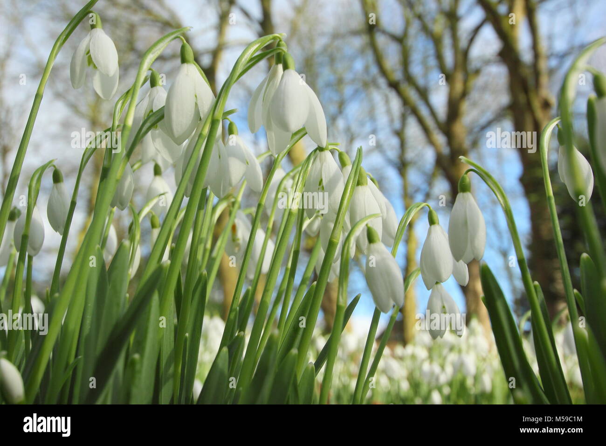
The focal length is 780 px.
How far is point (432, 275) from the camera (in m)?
0.251
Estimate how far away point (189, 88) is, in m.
0.226
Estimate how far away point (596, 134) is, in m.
0.192
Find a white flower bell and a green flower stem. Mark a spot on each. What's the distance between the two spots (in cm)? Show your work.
White flower bell: pixel (186, 99), depth ≈ 22.3 cm
Green flower stem: pixel (94, 227), depth ≈ 20.8 cm
Offset across the image ≈ 4.3 cm
Depth offset = 22.3 - 20.8 = 1.5 cm
Total distance = √(offset across the image² + depth offset²) = √(4.3² + 1.5²) = 4.6 cm
